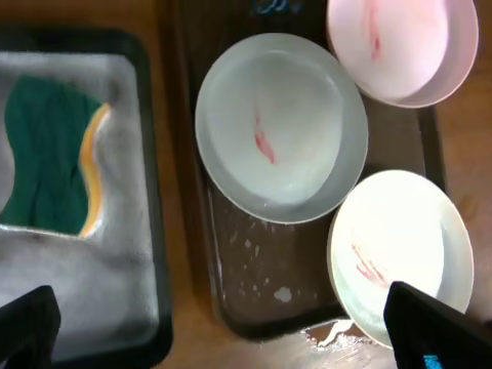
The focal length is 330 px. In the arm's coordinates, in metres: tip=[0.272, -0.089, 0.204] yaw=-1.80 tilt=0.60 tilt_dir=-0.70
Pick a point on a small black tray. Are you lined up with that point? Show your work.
Small black tray: at (154, 205)
Where the gripper would land if lowered vertically: (154, 237)
Gap right in the picture ≈ -0.001 m
Gap up in the picture ≈ 0.029 m
Picture right, in the arm's axes = (cos(yaw), sin(yaw)) = (cos(-1.80), sin(-1.80)) = (-0.227, -0.974)
Picture up, in the arm's axes = (-sin(yaw), cos(yaw)) = (0.974, -0.227)
Move = gap right × picture right + gap up × picture up = -0.001 × (-0.227, -0.974) + 0.029 × (0.974, -0.227) = (0.028, -0.006) m
New position = tip + move = (0.272, -0.089) + (0.028, -0.006) = (0.300, -0.095) m
Length of the move = √(0.028² + (-0.006)²) = 0.029 m
Lined up (within 0.02 m)? 0.029 ≥ 0.02, so no
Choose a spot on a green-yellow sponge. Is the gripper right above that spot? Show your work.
Green-yellow sponge: at (54, 154)
Where the gripper would land if lowered vertically: (154, 237)
Gap right in the picture ≈ -0.079 m
Gap up in the picture ≈ 0.068 m
Picture right, in the arm's axes = (cos(yaw), sin(yaw)) = (cos(-1.80), sin(-1.80)) = (-0.227, -0.974)
Picture up, in the arm's axes = (-sin(yaw), cos(yaw)) = (0.974, -0.227)
Move = gap right × picture right + gap up × picture up = -0.079 × (-0.227, -0.974) + 0.068 × (0.974, -0.227) = (0.084, 0.062) m
New position = tip + move = (0.272, -0.089) + (0.084, 0.062) = (0.356, -0.027) m
Length of the move = √(0.084² + 0.062²) = 0.104 m
Lined up (within 0.02 m)? 0.104 ≥ 0.02, so no
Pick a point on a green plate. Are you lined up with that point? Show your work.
Green plate: at (280, 129)
Where the gripper would land if lowered vertically: (154, 237)
Gap right in the picture ≈ 0.125 m
Gap up in the picture ≈ 0.108 m
Picture right, in the arm's axes = (cos(yaw), sin(yaw)) = (cos(-1.80), sin(-1.80)) = (-0.227, -0.974)
Picture up, in the arm's axes = (-sin(yaw), cos(yaw)) = (0.974, -0.227)
Move = gap right × picture right + gap up × picture up = 0.125 × (-0.227, -0.974) + 0.108 × (0.974, -0.227) = (0.077, -0.146) m
New position = tip + move = (0.272, -0.089) + (0.077, -0.146) = (0.349, -0.235) m
Length of the move = √(0.077² + (-0.146)²) = 0.165 m
Lined up (within 0.02 m)? 0.165 ≥ 0.02, so no
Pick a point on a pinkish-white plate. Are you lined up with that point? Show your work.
Pinkish-white plate: at (404, 46)
Where the gripper would land if lowered vertically: (154, 237)
Gap right in the picture ≈ 0.292 m
Gap up in the picture ≈ 0.223 m
Picture right, in the arm's axes = (cos(yaw), sin(yaw)) = (cos(-1.80), sin(-1.80)) = (-0.227, -0.974)
Picture up, in the arm's axes = (-sin(yaw), cos(yaw)) = (0.974, -0.227)
Move = gap right × picture right + gap up × picture up = 0.292 × (-0.227, -0.974) + 0.223 × (0.974, -0.227) = (0.151, -0.335) m
New position = tip + move = (0.272, -0.089) + (0.151, -0.335) = (0.423, -0.424) m
Length of the move = √(0.151² + (-0.335)²) = 0.367 m
Lined up (within 0.02 m)? 0.367 ≥ 0.02, so no
